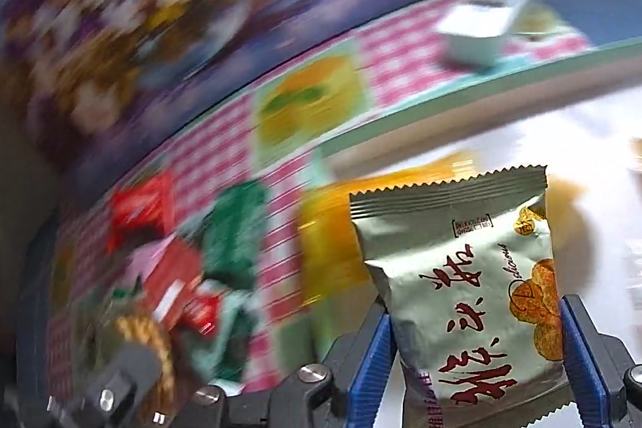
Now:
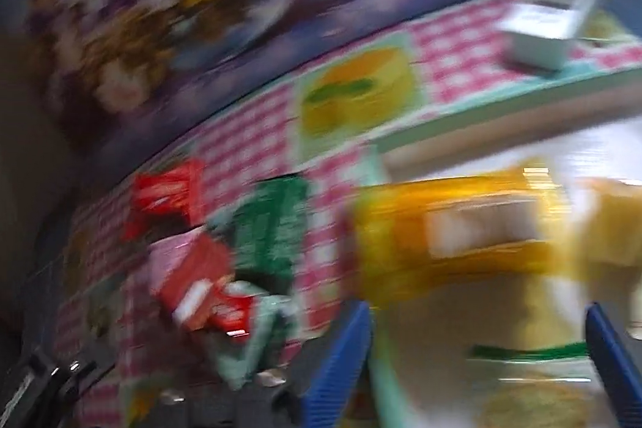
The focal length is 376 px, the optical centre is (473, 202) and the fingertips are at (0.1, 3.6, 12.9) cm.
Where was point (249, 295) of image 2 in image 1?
[216, 295]
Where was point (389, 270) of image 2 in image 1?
[330, 261]
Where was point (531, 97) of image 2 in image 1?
[462, 94]
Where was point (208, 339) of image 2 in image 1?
[182, 337]
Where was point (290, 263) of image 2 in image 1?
[251, 263]
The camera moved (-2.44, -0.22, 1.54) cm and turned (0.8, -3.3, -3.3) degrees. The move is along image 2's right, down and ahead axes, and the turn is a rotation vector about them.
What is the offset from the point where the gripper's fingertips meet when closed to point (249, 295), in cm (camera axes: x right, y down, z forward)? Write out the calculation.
Same point in image 1: (216, 295)
Lens distortion: too large to triangulate
Estimated depth ≈ 18.5 cm
Right of the camera ≈ -13.0 cm
Down from the camera ≈ 5.4 cm
From the fingertips = (right, down, depth) - fingertips = (-13.0, 5.4, 18.5) - (0.1, 3.6, 12.9) = (-13.1, 1.8, 5.6) cm
Between the fingers? no
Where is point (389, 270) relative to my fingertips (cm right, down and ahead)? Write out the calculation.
Same point in image 1: (330, 261)
Lens distortion: too large to triangulate
Estimated depth ≈ 15.9 cm
Right of the camera ≈ -3.7 cm
Down from the camera ≈ 3.0 cm
From the fingertips = (right, down, depth) - fingertips = (-3.7, 3.0, 15.9) - (0.1, 3.6, 12.9) = (-3.8, -0.6, 3.0) cm
Between the fingers? no
